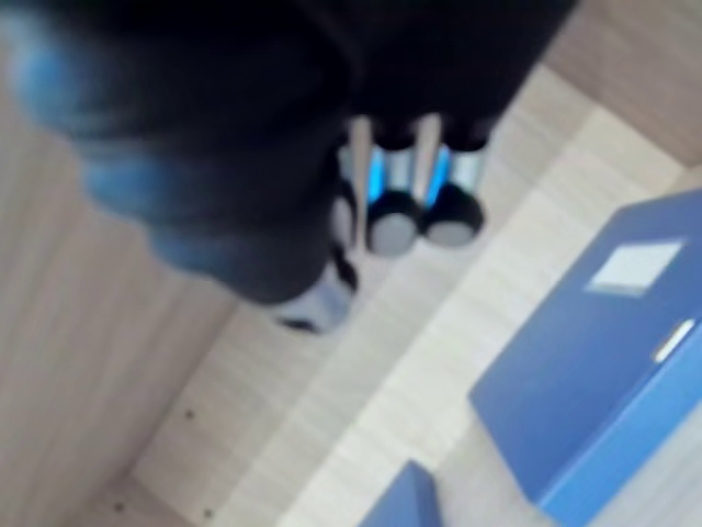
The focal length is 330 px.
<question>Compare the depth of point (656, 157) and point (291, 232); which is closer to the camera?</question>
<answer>point (291, 232)</answer>
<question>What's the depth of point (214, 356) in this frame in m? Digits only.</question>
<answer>0.44</answer>
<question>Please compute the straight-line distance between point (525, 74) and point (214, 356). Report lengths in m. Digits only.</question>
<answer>0.44</answer>
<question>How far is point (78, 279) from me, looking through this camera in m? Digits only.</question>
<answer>0.19</answer>
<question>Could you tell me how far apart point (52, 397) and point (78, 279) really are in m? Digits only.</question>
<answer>0.11</answer>
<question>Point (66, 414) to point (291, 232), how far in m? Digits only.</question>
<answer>0.31</answer>
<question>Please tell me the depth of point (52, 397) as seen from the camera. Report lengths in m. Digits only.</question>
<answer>0.23</answer>
